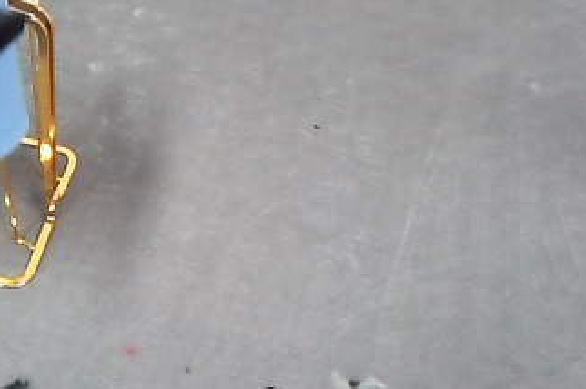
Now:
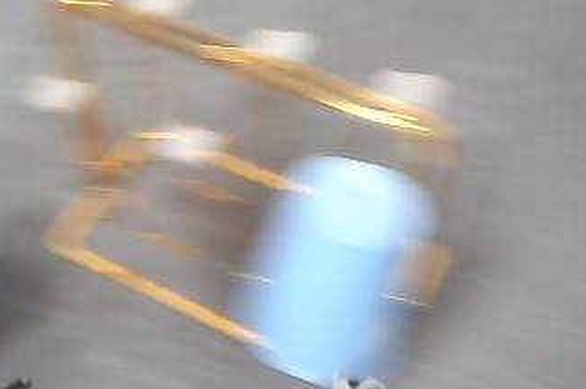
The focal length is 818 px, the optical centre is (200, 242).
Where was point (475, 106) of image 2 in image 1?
[117, 43]
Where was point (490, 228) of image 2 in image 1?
[136, 145]
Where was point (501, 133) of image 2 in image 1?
[141, 65]
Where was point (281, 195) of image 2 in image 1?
out of view
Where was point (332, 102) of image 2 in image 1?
out of view
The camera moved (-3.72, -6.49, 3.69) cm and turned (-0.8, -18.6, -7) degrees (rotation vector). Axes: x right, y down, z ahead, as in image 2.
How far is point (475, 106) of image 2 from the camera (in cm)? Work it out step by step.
Match in image 1: (117, 43)
Lens distortion: small
Without the rotation = (117, 43) rotated by (0.8, 18.6, 7) degrees = (412, 33)
Shift in y = 33 - 106 = -73 px
Pixels from centre = 33 - 242 = -209 px
Depth = (focal length * move down - pixels from centre * move ahead) / shift = (818 * (-6.49) - (-209) * 3.69) / (-73) = (-5308.82 - (-771.21)) / (-73) = -4537.61 / (-73) = 62.2 cm
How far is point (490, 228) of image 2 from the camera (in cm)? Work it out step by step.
Match in image 1: (136, 145)
Lens distortion: small
Without the rotation = (136, 145) rotated by (0.8, 18.6, 7) degrees = (419, 140)
Shift in y = 140 - 228 = -88 px
Pixels from centre = 140 - 242 = -102 px
Depth = (focal length * move down - pixels from centre * move ahead) / shift = (818 * (-6.49) - (-102) * 3.69) / (-88) = (-5308.82 - (-376.38)) / (-88) = -4932.44 / (-88) = 56.1 cm
